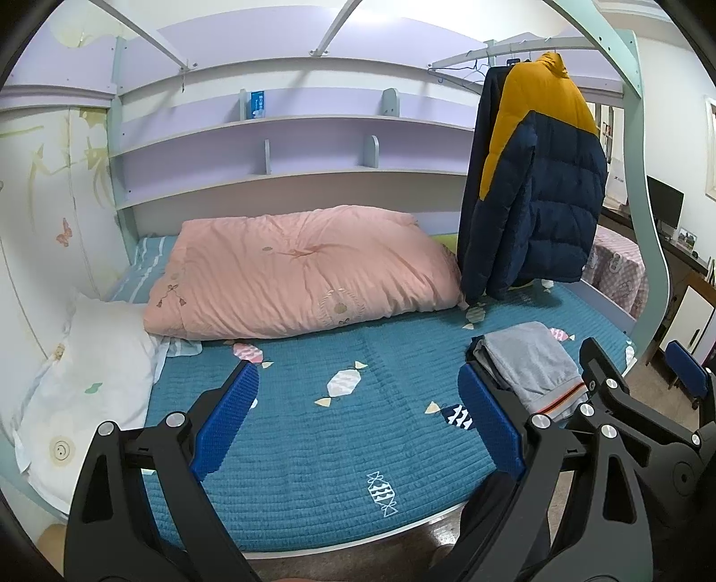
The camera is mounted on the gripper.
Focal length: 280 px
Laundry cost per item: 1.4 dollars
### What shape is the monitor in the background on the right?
The monitor is rectangular.

### If I'm looking through this camera, how far away is the teal quilted bedspread at (313, 425)? Use inches. No need to be exact.
Maybe 22 inches.

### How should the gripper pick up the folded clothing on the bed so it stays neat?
Support it from underneath.

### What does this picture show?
A bed with bedding and folded clothes on it, a puffer jacket hanging beside it, shelves along the wall, and black gripper arms with blue pads in front.

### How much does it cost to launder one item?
It costs 1.4 dollars per item.

### Quick one: depth of the pink duvet at (296, 273)? Use inches. No need to be exact.
Roughly 30 inches.

### From the viewpoint of this shot, is pixel (204, 366) under 50 inches away?
Yes.

